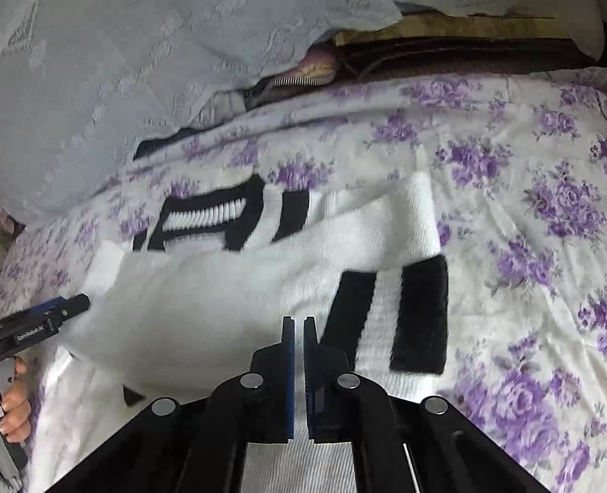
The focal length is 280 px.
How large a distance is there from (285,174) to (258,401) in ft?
0.696

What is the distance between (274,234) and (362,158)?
9.8 centimetres

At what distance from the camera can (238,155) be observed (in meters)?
0.297

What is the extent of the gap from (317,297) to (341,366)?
2.65 inches

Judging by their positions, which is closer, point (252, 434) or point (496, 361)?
point (252, 434)

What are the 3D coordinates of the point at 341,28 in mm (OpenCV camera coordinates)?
(53, -298, 299)

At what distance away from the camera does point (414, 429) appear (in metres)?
0.065

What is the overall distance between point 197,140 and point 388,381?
1.154 ft

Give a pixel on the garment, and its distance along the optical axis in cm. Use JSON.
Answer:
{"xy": [212, 300], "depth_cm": 17.8}

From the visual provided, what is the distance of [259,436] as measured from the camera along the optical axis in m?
0.069

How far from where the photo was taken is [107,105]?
44.0 centimetres

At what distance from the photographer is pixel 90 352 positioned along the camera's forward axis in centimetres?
18.8

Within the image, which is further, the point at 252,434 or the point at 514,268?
the point at 514,268

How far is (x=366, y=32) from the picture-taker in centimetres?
31.2

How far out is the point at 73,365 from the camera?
0.191m

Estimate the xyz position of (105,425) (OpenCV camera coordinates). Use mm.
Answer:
(-139, 125, 131)

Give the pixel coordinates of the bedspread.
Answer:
[570, 263]

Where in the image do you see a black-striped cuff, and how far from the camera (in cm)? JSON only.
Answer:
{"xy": [419, 314], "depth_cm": 11.2}

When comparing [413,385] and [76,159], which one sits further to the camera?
[76,159]

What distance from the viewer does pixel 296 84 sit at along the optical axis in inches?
15.66
